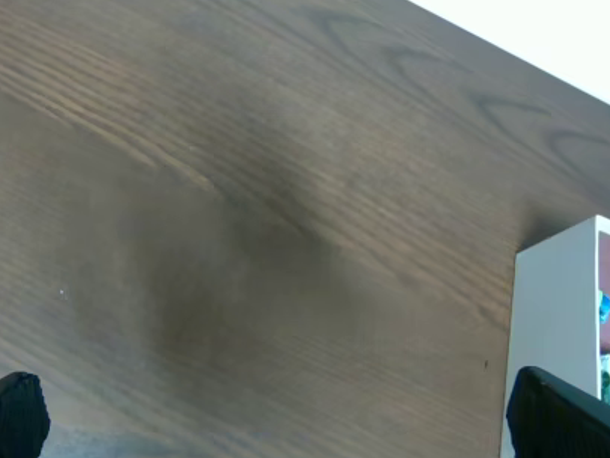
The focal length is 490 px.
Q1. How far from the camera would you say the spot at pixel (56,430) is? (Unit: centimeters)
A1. Maybe 30.1 cm.

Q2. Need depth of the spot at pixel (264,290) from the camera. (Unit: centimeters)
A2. Depth: 38.3 cm.

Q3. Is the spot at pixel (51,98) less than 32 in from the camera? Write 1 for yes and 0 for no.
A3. 1

